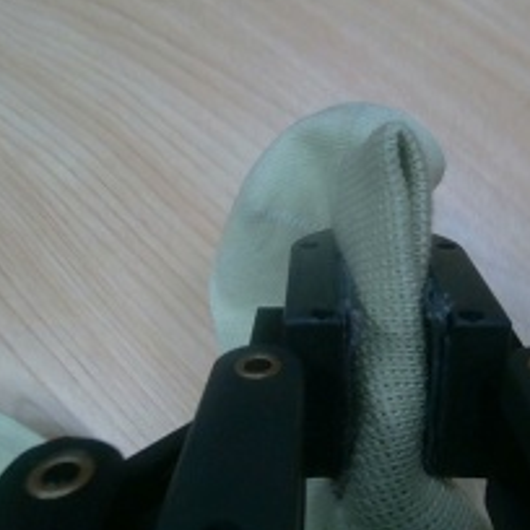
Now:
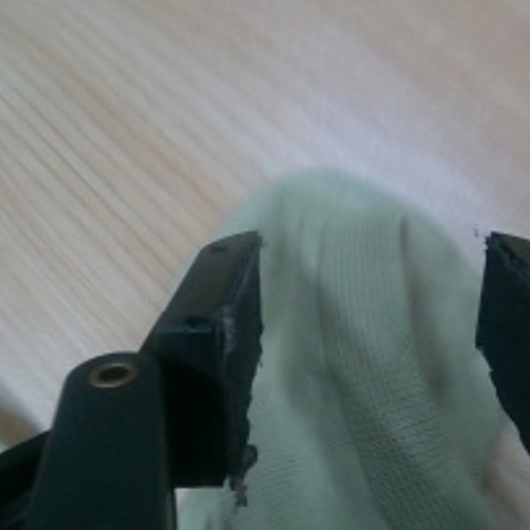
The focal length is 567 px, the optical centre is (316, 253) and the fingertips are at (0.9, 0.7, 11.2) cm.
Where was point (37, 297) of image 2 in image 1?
[107, 346]
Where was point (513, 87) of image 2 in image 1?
[518, 152]
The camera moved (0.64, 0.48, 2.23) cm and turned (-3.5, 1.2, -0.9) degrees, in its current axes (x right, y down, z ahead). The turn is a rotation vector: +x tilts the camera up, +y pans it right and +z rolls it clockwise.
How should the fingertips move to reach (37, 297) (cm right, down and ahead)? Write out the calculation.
In image 1: (107, 346)
Lens distortion: small
With the camera's turn undone = (107, 346) rotated by (3.5, -1.2, 0.9) degrees = (94, 308)
Parallax in x = 94 − 37 = 57 px
Pixels from centre = 94 − 316 = -222 px
Depth = (focal length × move right − pixels from centre × move ahead) / parallax = (567 × 0.64 − (-222) × 2.23) / 57 = (362.88 − (-495.06)) / 57 = 857.94 / 57 = 15.1 cm
Right of the camera = (x − centre x) × depth / focal length = (37 − 316) × 15.1 / 567 = -7.4 cm
Down from the camera = (y − centre y) × depth / focal length = (297 − 253) × 15.1 / 567 = 1.2 cm
From the fingertips = (right, down, depth) − fingertips = (-7.4, 1.2, 15.1) − (0.9, 0.7, 11.2) = (-8.3, 0.5, 3.9) cm
Between the fingers? no
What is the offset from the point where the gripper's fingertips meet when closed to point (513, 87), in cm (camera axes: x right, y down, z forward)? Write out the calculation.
In image 1: (518, 152)
Lens distortion: small
With the camera's turn undone = (518, 152) rotated by (3.5, -1.2, 0.9) degrees = (509, 120)
Parallax in y = 120 − 87 = 33 px
Pixels from centre = 120 − 253 = -133 px
Depth = (focal length × move down − pixels from centre × move ahead) / parallax = (567 × 0.48 − (-133) × 2.23) / 33 = (272.16 − (-296.59)) / 33 = 568.75 / 33 = 17.2 cm
Right of the camera = (x − centre x) × depth / focal length = (513 − 316) × 17.2 / 567 = 6.0 cm
Down from the camera = (y − centre y) × depth / focal length = (87 − 253) × 17.2 / 567 = -5.0 cm
From the fingertips = (right, down, depth) − fingertips = (6.0, -5.0, 17.2) − (0.9, 0.7, 11.2) = (5.1, -5.7, 6.0) cm
Between the fingers? no
